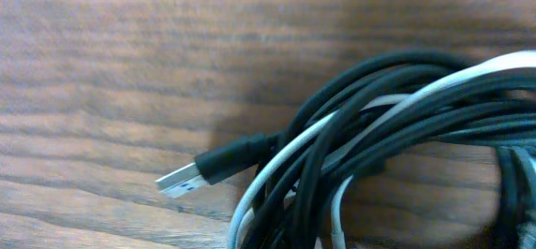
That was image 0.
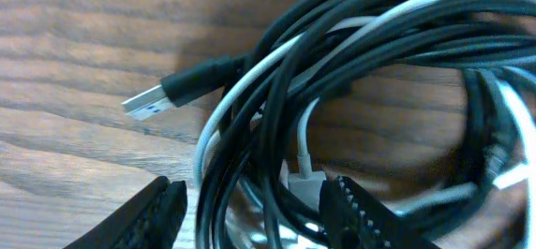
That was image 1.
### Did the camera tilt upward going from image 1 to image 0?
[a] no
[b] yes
b

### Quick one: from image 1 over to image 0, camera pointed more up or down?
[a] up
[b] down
a

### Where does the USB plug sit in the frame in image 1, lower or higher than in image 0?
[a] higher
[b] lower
a

